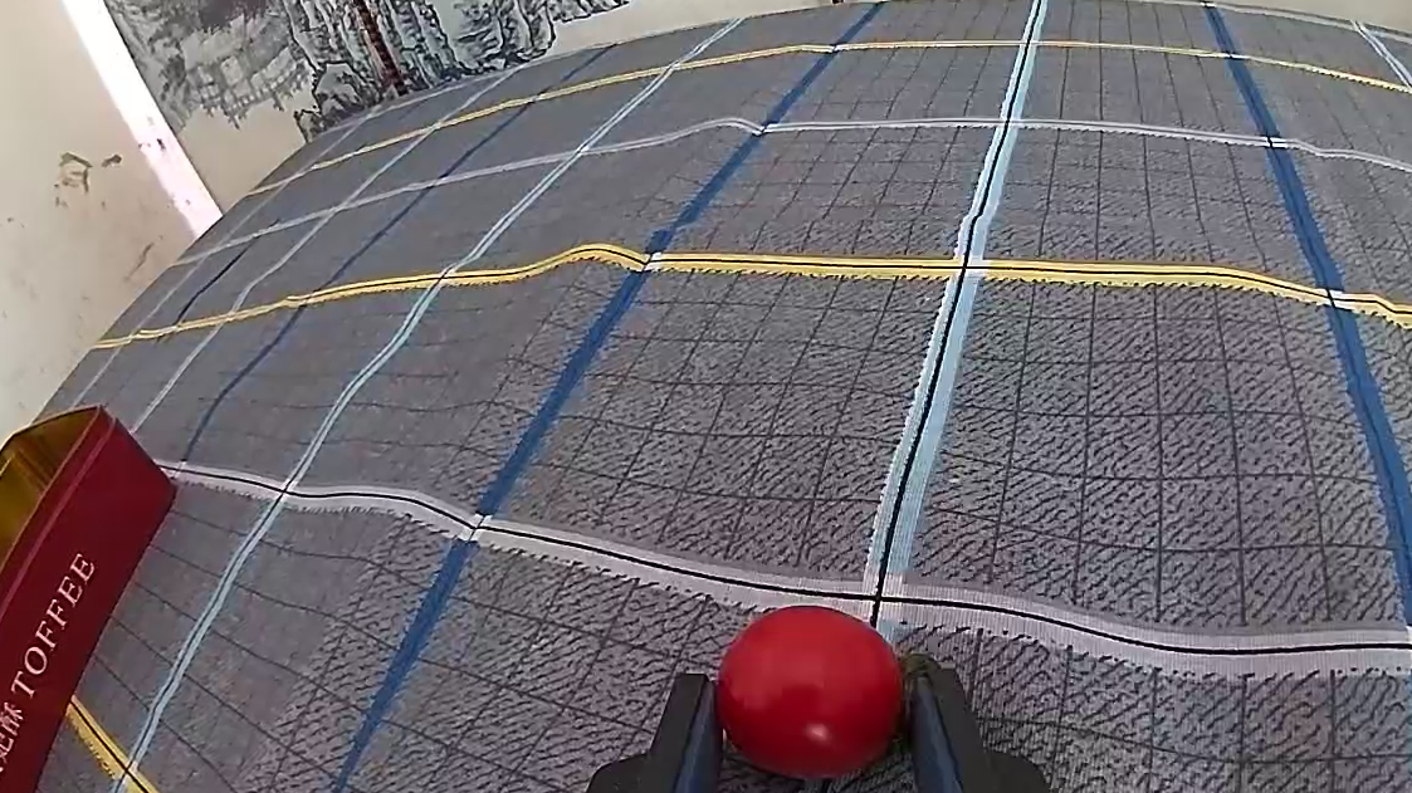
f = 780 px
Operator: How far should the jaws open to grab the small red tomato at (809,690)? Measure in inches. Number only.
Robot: 1.1
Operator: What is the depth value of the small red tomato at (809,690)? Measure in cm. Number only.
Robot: 11.0
